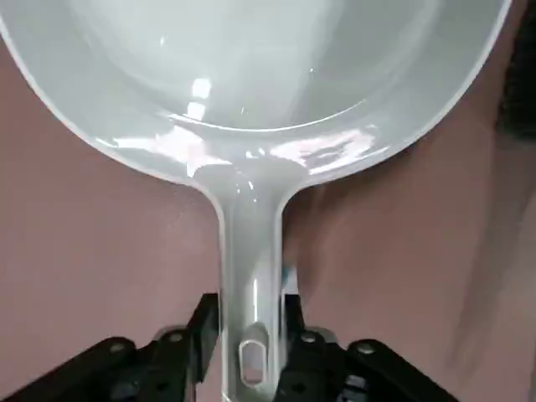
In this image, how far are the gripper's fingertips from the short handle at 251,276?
24 mm
